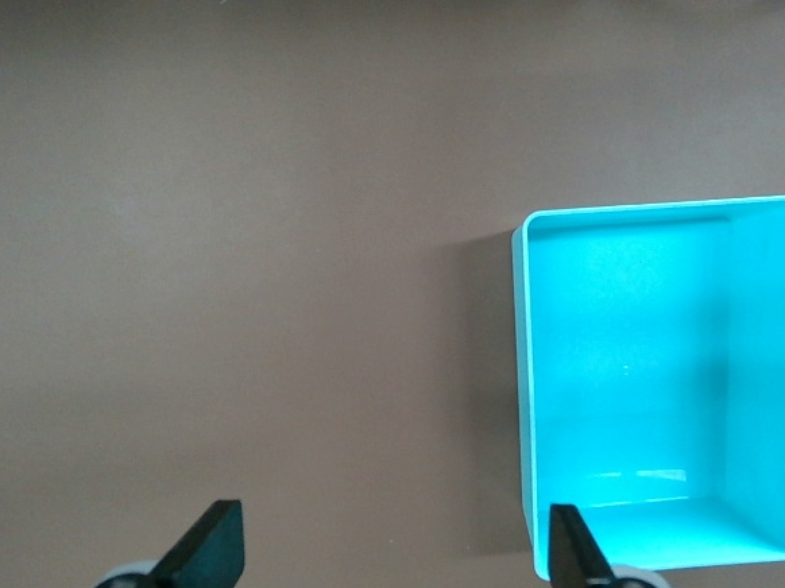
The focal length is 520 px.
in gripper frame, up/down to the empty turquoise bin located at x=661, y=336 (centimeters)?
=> Just 0.6 centimetres up.
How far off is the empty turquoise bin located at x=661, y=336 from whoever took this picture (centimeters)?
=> The depth is 53.0 centimetres.
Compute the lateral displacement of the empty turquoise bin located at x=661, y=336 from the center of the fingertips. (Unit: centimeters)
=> 24.5 centimetres right, approximately.
